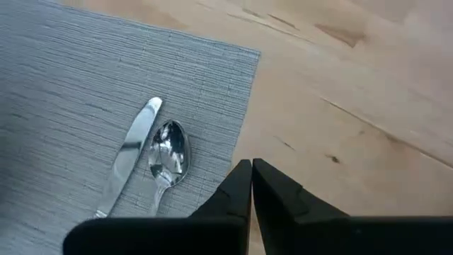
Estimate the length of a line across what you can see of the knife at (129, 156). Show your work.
Actual size ≈ 2.1 cm
Edge pixels: (117, 152), (137, 160)
Size in the image = √((137 - 117)² + (160 - 152)²) = 22 px
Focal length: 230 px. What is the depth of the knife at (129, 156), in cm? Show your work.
Depth = focal length · actual size / size in the image = 230 · 2.1 / 22 = 22.0 cm
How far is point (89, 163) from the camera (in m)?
0.219
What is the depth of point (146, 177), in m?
0.211
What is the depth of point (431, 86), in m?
0.187
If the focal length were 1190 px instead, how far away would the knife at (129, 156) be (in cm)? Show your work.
Depth = focal length · actual size / size in the image = 1190 · 2.1 / 22 = 113.6 cm
